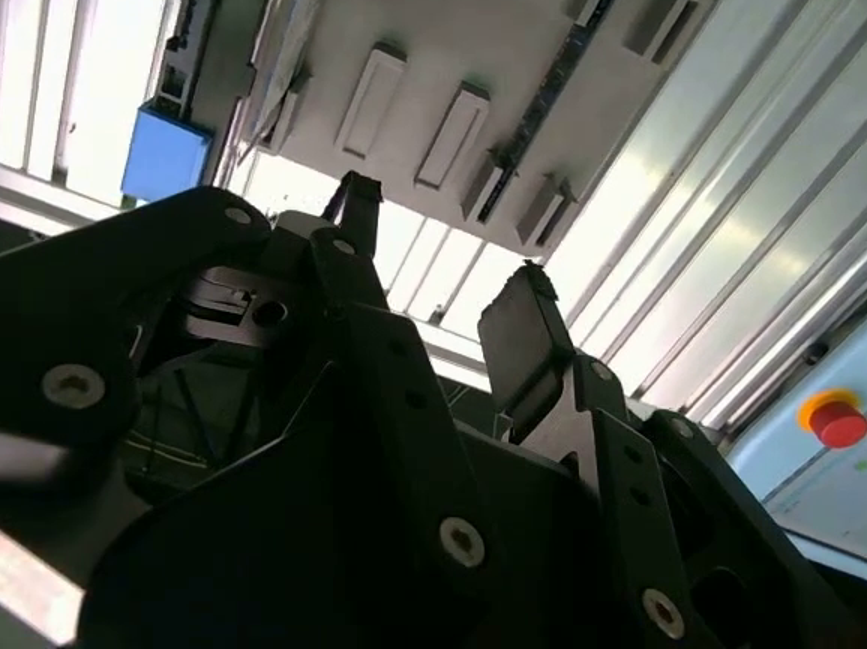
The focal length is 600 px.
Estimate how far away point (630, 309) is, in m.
0.38
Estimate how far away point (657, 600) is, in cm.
6.9
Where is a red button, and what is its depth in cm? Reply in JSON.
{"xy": [836, 423], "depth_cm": 36.4}
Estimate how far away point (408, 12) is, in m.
0.28
